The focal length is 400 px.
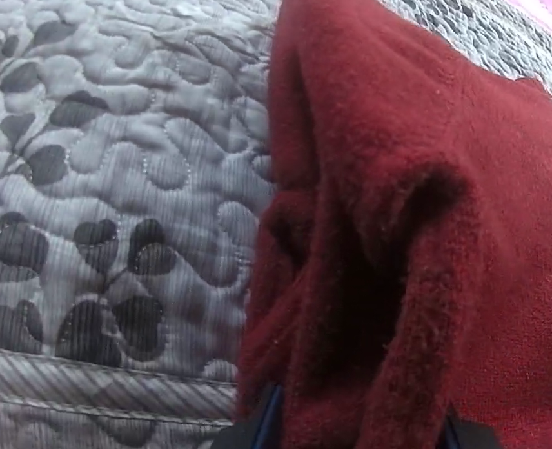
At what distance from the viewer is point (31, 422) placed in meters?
0.102

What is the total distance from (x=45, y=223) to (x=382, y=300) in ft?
0.395

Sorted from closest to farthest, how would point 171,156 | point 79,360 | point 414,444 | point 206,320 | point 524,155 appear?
point 414,444
point 79,360
point 206,320
point 171,156
point 524,155

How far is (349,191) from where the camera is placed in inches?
4.30

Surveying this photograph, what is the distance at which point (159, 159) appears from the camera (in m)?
0.162

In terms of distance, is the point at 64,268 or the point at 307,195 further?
the point at 307,195

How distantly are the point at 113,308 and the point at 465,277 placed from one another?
0.112 metres

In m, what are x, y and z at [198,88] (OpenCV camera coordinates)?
(-0.041, -0.069, 0.189)

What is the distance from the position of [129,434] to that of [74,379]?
0.087ft

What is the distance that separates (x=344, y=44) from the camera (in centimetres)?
13.5

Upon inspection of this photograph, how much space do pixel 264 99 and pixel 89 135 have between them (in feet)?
0.304

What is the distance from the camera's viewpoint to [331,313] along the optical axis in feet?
0.363

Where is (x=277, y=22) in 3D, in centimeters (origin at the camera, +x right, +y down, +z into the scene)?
(-0.4, -11.8, 21.0)

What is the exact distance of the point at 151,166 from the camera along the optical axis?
15.8cm

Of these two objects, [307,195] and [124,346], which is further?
[307,195]

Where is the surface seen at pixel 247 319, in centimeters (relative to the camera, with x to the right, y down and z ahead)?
(-1.1, 3.4, 14.4)

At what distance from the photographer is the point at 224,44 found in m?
0.212

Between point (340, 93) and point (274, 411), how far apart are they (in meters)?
0.098

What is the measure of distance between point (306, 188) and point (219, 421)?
95mm

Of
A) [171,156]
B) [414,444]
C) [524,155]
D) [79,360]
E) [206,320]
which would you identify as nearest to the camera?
[414,444]

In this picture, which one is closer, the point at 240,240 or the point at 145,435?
the point at 145,435

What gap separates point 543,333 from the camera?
15.4 centimetres

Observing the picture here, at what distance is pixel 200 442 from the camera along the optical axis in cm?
12.5
